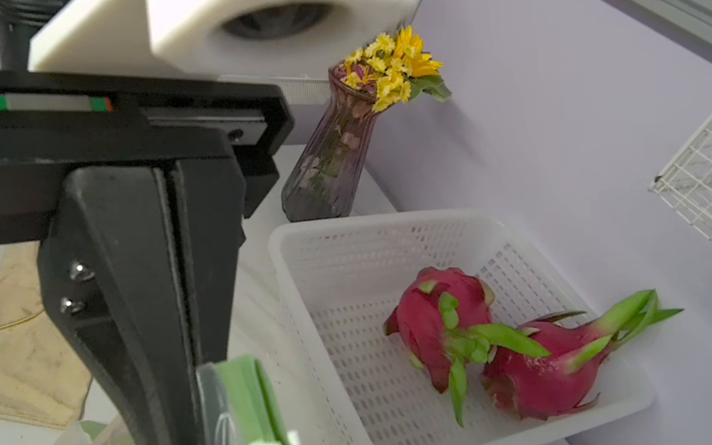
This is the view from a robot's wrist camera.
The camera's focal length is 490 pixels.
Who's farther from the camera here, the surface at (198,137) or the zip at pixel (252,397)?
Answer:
Of the surface at (198,137) and the zip at pixel (252,397), the one farther from the camera is the surface at (198,137).
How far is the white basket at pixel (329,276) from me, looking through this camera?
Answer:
The white basket at pixel (329,276) appears at a camera distance of 0.611m.
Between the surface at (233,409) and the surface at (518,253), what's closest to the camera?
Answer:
Between the surface at (518,253) and the surface at (233,409), the nearer to the camera turns out to be the surface at (233,409).
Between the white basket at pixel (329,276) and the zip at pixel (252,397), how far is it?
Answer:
Taking depth into account, the zip at pixel (252,397) and the white basket at pixel (329,276) are 0.512m apart.
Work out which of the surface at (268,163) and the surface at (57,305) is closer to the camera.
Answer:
Measured from the camera, the closer of the surface at (268,163) and the surface at (57,305) is the surface at (57,305).
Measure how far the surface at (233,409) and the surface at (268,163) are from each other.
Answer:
The estimated distance from the surface at (268,163) to the surface at (233,409) is 0.085m.
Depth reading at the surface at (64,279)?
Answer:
Judging by eye, the surface at (64,279) is 0.122m from the camera.
